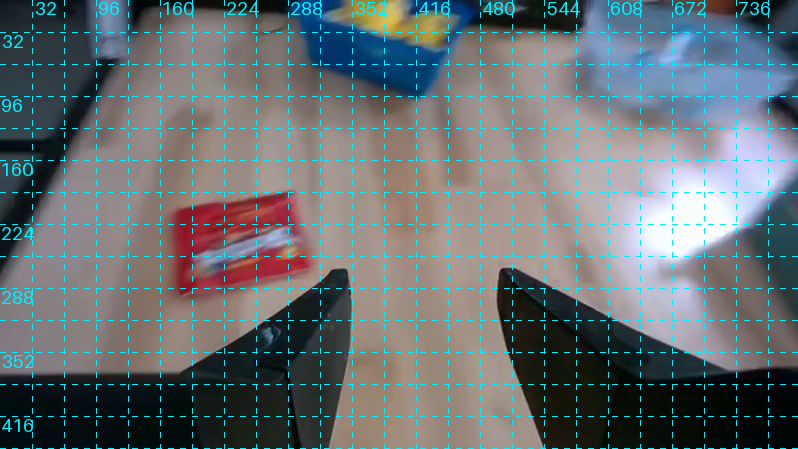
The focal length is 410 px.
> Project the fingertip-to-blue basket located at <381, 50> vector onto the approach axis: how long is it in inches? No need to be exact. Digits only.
12
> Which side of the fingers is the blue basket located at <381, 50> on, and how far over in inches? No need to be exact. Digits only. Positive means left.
+1
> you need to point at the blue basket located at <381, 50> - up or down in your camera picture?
up
